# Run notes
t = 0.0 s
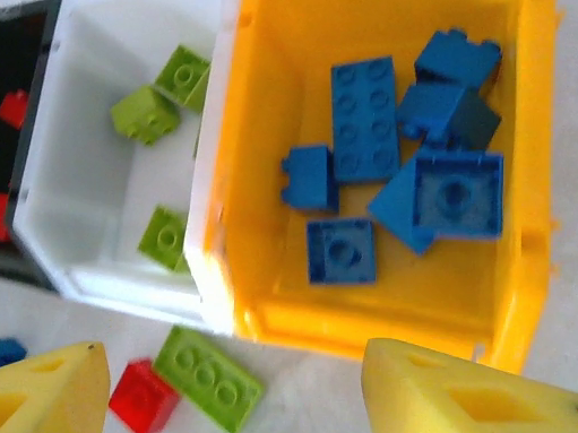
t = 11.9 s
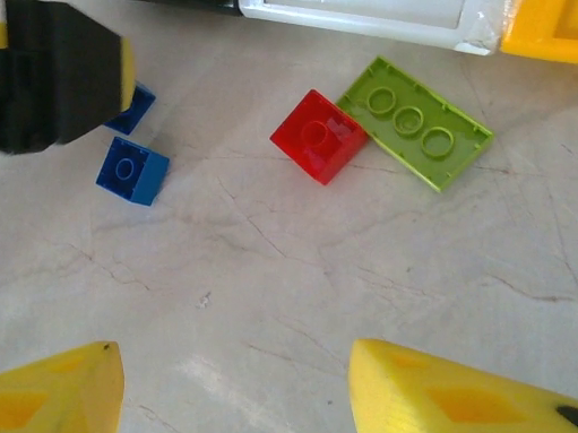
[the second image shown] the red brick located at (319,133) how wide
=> 3.6cm
